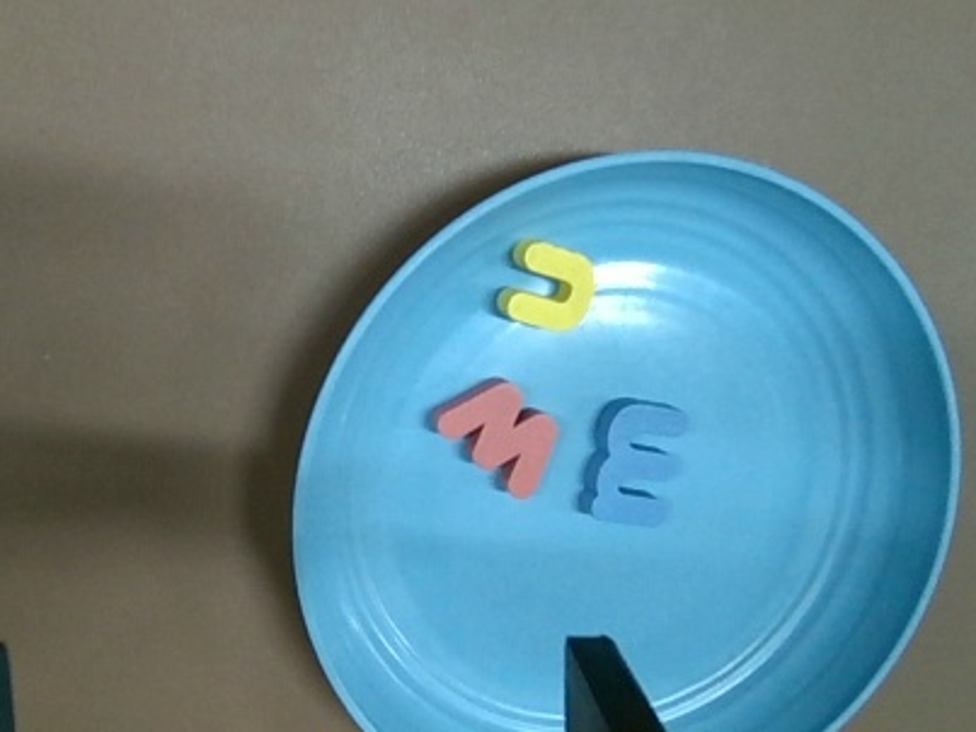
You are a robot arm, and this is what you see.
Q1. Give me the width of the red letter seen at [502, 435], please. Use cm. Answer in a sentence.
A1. The true width of the red letter seen at [502, 435] is 2.2 cm.

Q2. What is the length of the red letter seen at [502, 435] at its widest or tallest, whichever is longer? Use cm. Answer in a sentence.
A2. In real life, the red letter seen at [502, 435] is about 3.3 cm long.

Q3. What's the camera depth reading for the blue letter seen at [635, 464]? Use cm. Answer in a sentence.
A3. The distance between the lens and the blue letter seen at [635, 464] is 27.4 cm.

